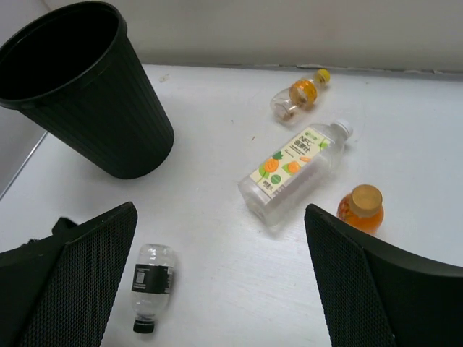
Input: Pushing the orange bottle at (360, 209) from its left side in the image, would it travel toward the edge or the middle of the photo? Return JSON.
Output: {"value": "the edge"}
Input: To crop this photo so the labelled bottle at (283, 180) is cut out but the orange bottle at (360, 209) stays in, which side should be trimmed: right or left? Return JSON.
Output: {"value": "left"}
